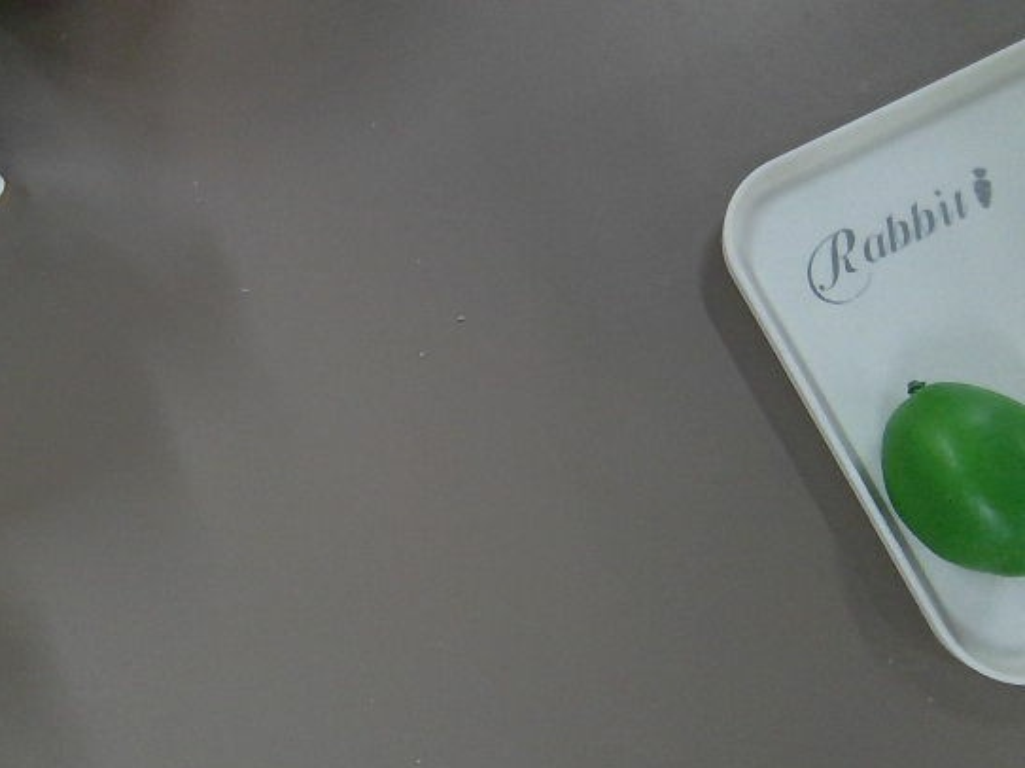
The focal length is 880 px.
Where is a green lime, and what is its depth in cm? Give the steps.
Pixel: (959, 475)
Edge pixels: (953, 383), (953, 562)
Size in pixels = 562 - 383 = 179 px
Physical size ~ 6.3 cm
Depth = focal length * physical size / size in pixels = 880 * 6.3 / 179 = 31.0 cm
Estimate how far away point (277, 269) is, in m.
0.364
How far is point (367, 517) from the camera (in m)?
0.347
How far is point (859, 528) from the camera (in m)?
0.338
